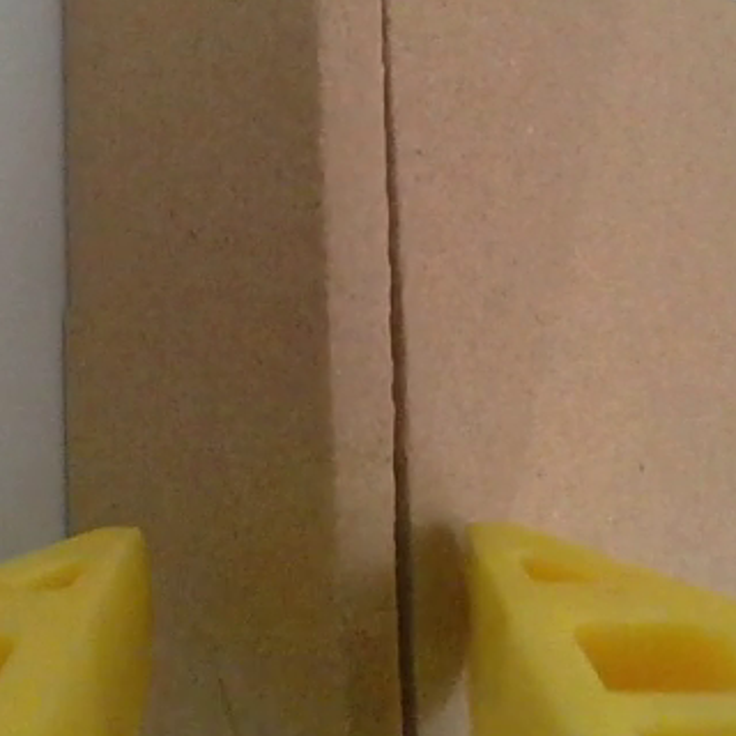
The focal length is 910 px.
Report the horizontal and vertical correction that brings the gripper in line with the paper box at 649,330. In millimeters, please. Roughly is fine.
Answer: Right 49 mm / up 6 mm
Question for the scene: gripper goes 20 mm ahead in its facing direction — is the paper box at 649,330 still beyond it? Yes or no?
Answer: Yes
